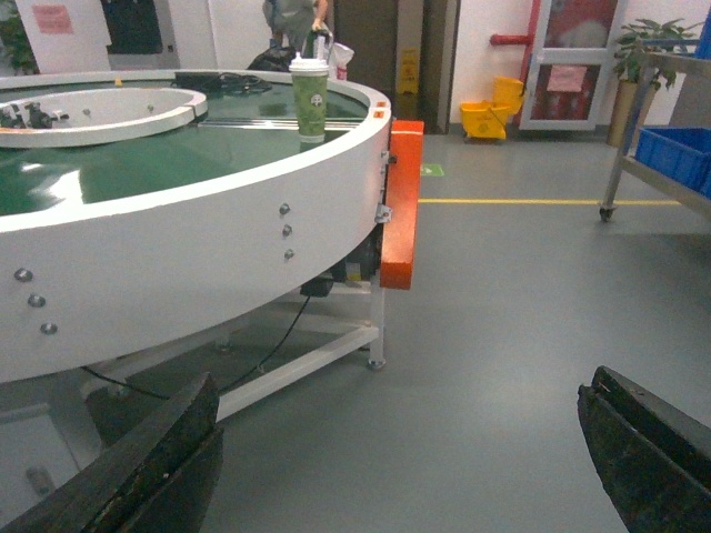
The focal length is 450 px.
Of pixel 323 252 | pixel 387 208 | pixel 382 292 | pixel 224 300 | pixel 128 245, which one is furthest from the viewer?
pixel 382 292

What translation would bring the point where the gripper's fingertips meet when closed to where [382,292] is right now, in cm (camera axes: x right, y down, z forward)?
(4.4, 2.3, 132.9)

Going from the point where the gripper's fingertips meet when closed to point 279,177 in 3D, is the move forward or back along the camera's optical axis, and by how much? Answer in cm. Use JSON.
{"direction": "forward", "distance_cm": 65.0}

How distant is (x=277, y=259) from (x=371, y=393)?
0.791 meters

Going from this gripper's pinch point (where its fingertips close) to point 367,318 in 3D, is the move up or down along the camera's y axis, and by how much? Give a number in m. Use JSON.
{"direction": "down", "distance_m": 0.121}

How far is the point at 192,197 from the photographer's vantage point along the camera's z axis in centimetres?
66.4

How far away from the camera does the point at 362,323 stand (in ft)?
4.941

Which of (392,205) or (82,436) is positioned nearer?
(82,436)

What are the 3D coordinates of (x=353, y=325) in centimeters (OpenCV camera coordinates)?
(-4.1, 15.9, 149.9)

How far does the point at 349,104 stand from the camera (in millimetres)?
1468

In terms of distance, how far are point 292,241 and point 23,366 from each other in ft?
1.456

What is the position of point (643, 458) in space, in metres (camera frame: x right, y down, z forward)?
(0.050, 0.033, 0.081)

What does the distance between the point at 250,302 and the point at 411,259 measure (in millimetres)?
479

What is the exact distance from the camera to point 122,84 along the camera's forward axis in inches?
71.86

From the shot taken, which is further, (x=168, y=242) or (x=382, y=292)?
(x=382, y=292)

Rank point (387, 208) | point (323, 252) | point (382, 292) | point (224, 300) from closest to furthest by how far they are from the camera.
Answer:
point (224, 300)
point (323, 252)
point (387, 208)
point (382, 292)

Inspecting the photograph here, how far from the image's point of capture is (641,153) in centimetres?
231.1

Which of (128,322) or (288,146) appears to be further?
(288,146)

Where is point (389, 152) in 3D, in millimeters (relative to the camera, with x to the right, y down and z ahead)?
(59, -319, 1138)

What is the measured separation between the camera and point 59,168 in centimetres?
93.2

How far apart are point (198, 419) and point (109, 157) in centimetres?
108.6

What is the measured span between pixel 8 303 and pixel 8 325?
34 millimetres

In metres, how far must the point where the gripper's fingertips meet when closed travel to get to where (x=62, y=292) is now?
0.663

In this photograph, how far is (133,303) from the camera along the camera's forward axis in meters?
0.668

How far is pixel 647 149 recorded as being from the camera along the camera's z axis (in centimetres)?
226.8

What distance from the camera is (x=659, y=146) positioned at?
2183 millimetres

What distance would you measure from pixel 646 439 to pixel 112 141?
4.112 ft
